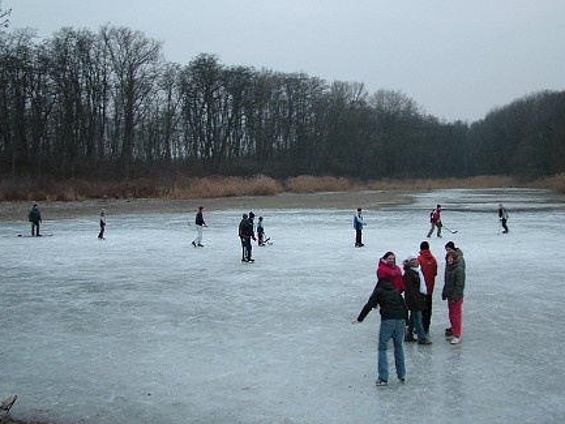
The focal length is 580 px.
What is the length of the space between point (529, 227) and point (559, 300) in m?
15.2

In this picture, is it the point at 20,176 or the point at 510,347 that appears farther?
the point at 20,176

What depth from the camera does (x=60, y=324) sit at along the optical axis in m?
10.2

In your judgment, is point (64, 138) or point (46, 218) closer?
point (46, 218)

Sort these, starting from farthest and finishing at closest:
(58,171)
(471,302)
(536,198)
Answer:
(58,171) → (536,198) → (471,302)

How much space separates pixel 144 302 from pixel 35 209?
1387cm

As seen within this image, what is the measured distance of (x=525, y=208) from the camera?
39.6 metres

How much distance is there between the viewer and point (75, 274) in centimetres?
1496

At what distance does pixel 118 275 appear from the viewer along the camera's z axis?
1474 centimetres

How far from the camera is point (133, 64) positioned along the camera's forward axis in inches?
2694

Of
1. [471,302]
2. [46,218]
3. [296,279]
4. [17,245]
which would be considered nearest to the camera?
[471,302]

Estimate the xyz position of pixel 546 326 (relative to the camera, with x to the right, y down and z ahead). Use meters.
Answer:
(4.46, 1.94, 9.88)

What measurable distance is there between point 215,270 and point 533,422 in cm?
1043

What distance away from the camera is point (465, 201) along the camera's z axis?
4980cm

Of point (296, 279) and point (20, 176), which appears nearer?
point (296, 279)

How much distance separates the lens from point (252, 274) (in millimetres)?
14993

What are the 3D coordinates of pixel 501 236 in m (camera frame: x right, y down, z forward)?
(8.43, 0.95, 22.39)

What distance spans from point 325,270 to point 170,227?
14.2 metres

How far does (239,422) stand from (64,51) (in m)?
69.5

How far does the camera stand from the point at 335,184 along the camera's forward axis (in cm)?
7365

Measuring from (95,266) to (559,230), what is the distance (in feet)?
62.0

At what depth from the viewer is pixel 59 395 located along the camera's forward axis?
277 inches

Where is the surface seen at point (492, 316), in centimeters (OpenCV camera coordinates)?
(384, 191, 1067)
